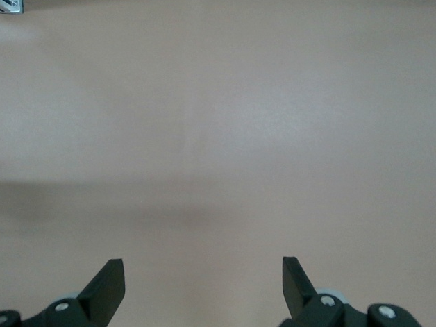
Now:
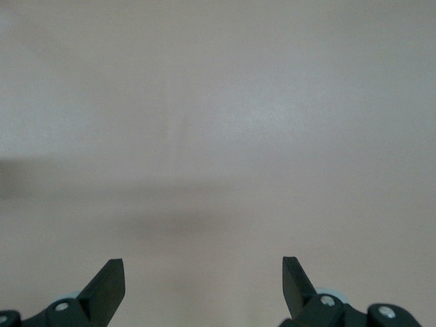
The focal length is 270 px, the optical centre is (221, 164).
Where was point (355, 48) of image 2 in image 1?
[374, 71]
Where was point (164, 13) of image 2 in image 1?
[186, 30]
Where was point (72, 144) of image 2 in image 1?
[91, 154]
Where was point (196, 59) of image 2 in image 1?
[216, 76]
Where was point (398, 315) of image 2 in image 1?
on the gripper
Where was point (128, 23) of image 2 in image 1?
[151, 38]
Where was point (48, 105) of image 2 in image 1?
[69, 115]
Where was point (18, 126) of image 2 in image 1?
[40, 134]
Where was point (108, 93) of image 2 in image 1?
[128, 106]
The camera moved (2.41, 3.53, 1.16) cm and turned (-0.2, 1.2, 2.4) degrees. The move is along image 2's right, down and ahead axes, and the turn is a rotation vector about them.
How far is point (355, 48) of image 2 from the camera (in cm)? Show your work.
In image 1: (374, 71)
Lens distortion: small
With the camera's turn undone = (374, 71) rotated by (0.2, -1.2, -2.4) degrees = (363, 65)
Disparity in y = 65 − 48 = 17 px
Pixels from centre = 65 − 164 = -99 px
Depth = (focal length × move down − pixels from centre × move ahead) ÷ disparity = (270 × 3.53 − (-99) × 1.16) ÷ 17 = (953.1 − (-114.84)) ÷ 17 = 1067.94 ÷ 17 = 62.8 cm
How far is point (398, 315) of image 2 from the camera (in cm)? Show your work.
In image 1: it moves with the camera, so can't triangulate
Depth ≈ 9.2 cm
